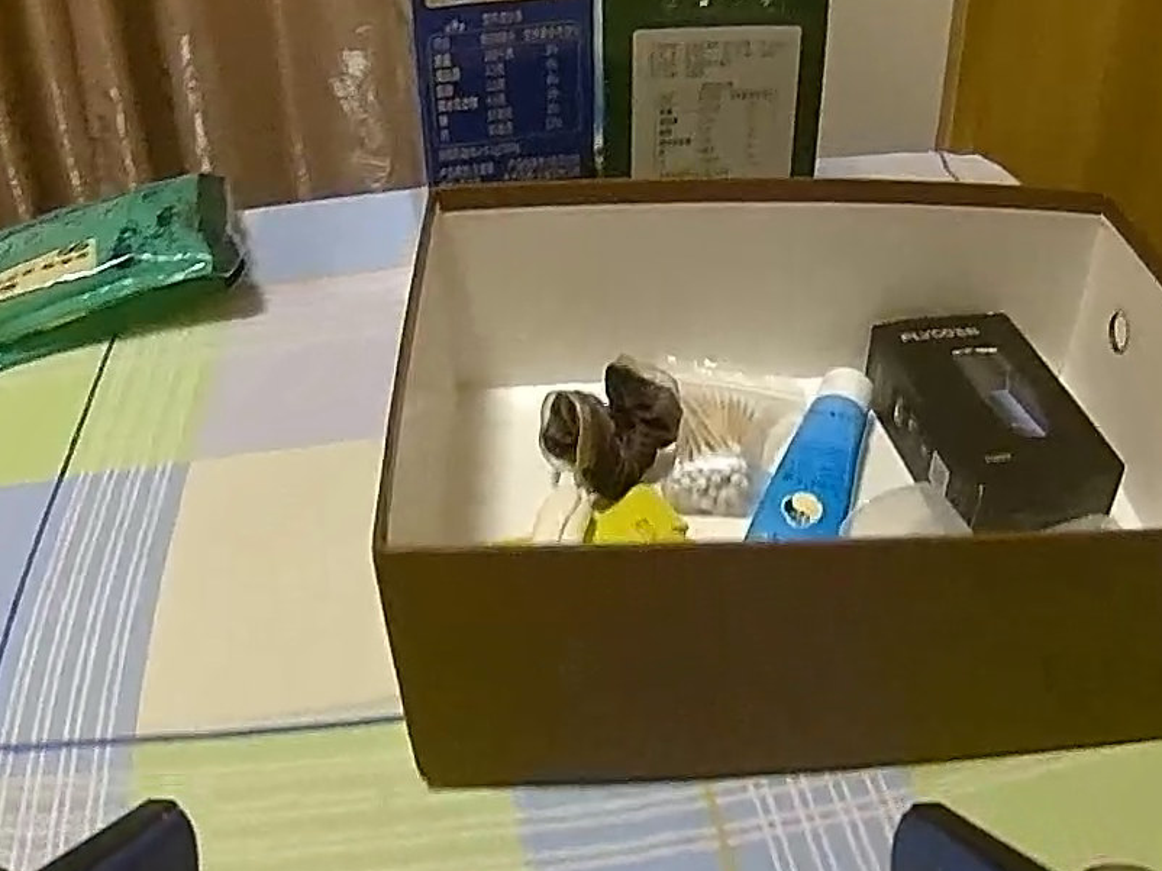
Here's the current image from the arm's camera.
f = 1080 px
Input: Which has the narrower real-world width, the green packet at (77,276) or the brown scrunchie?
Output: the brown scrunchie
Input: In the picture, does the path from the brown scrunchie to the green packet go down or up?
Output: up
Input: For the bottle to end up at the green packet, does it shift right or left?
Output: left
